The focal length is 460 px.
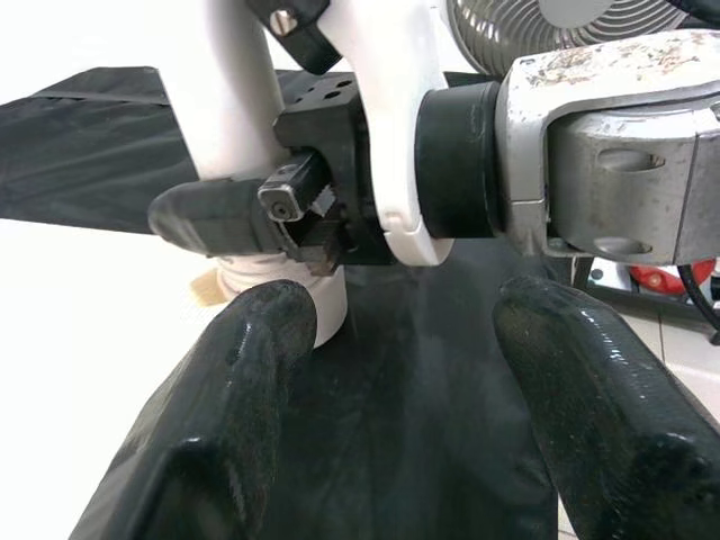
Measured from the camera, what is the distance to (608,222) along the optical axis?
3.80 inches

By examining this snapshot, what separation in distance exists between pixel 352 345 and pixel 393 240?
0.106 m

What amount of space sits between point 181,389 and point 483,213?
7.4 cm

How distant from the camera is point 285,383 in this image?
8.5cm

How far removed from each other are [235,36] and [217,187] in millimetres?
42

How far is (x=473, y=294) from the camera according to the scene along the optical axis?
8.78 inches

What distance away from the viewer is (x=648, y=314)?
987 millimetres

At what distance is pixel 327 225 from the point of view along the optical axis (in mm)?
123

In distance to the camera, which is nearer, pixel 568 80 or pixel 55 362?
pixel 568 80

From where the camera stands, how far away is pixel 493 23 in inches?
18.33

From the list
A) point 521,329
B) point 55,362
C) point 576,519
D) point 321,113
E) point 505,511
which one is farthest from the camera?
point 55,362

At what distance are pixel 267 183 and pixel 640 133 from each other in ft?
0.265

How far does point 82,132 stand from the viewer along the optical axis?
0.419 metres

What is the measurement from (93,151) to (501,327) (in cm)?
39.4

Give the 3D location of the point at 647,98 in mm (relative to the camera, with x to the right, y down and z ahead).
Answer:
(53, -32, 86)

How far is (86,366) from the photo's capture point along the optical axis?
0.634 feet

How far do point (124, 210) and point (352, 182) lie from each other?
0.781ft

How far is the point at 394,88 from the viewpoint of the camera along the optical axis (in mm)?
99

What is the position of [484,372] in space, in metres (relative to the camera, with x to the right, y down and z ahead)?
(0.049, 0.043, 0.189)

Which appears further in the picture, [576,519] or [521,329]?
[521,329]

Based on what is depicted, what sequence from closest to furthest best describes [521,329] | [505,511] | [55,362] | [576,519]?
[576,519] < [521,329] < [505,511] < [55,362]

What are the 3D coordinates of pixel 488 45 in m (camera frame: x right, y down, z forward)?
(0.130, -0.237, 0.480)

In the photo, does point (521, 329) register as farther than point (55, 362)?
No
